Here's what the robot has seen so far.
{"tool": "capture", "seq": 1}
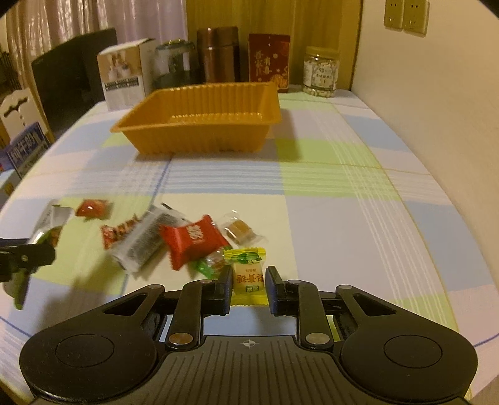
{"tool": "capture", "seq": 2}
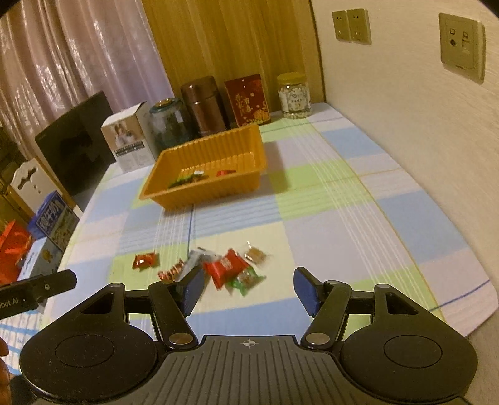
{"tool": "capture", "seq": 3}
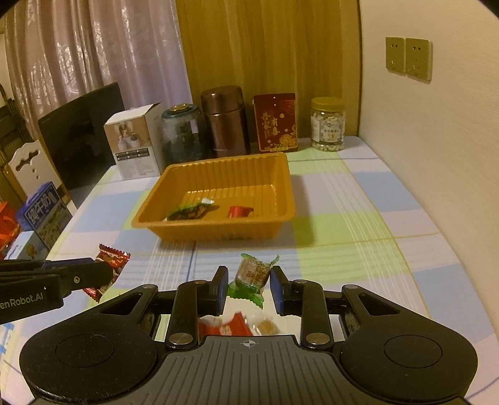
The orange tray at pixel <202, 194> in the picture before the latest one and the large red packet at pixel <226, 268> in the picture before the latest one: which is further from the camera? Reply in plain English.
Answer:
the orange tray
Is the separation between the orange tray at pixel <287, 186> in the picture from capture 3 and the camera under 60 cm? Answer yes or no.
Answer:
Yes
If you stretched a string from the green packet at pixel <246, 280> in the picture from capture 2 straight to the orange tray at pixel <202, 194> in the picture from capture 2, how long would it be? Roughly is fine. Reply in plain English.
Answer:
22 cm or so.
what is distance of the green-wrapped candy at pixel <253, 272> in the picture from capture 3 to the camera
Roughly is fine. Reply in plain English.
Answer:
Maybe 14 cm.
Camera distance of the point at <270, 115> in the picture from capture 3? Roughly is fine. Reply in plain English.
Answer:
It's 55 cm away.
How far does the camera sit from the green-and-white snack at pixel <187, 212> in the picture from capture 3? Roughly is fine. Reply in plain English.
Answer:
I'd estimate 43 cm.
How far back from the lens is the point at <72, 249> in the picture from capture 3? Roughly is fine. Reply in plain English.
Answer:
Looks like 41 cm.
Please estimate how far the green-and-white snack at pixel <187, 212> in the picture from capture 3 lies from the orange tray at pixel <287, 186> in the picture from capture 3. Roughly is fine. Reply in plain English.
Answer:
Just about 19 cm.
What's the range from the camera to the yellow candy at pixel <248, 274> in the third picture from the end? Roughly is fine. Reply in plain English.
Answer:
Depth: 14 cm.
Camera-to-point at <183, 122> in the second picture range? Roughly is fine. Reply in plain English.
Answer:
66 cm from the camera.
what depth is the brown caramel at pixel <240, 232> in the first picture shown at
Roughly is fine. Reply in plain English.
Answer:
Its depth is about 24 cm.
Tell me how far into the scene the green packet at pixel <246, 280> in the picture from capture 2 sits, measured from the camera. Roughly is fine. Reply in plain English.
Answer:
Approximately 32 cm.
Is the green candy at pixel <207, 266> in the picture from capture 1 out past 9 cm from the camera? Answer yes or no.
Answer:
Yes
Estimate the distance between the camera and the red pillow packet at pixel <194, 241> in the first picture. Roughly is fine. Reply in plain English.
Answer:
21 cm.
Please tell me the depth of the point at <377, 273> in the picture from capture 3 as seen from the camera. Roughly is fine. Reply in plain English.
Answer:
Somewhere near 31 cm.
